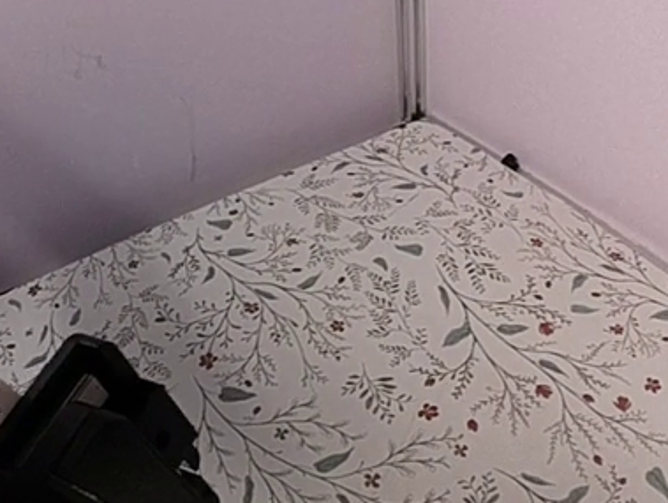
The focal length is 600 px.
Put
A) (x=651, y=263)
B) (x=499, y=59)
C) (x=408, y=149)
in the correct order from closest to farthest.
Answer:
(x=651, y=263) → (x=499, y=59) → (x=408, y=149)

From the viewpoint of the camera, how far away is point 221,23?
0.683 m

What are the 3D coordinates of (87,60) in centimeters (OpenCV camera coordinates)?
(-27.3, -21.8, 61.3)

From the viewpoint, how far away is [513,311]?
0.567 meters

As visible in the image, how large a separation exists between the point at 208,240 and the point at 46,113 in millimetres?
241

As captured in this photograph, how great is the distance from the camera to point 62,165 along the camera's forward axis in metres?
0.658

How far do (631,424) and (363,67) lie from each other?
59.5 cm

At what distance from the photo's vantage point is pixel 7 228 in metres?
0.654

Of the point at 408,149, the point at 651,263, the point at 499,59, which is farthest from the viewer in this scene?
the point at 408,149

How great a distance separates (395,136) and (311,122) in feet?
0.397

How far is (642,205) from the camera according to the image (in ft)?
2.060

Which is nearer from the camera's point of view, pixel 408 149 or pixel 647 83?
pixel 647 83

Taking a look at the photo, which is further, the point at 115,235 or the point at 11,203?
the point at 115,235

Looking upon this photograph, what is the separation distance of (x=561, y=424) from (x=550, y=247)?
0.227m

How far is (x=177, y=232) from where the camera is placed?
698mm

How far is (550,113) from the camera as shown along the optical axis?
696 mm

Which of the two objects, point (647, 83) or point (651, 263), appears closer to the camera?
point (647, 83)

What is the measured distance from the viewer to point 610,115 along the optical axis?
61.9 cm

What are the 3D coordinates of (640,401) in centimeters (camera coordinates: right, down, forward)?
(27.5, 12.8, 47.6)

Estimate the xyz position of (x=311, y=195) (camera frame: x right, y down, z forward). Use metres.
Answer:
(-0.028, -0.069, 0.736)

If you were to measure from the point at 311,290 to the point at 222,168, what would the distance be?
0.887 feet

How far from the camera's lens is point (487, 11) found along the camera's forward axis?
2.331 ft

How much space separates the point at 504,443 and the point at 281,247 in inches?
12.79
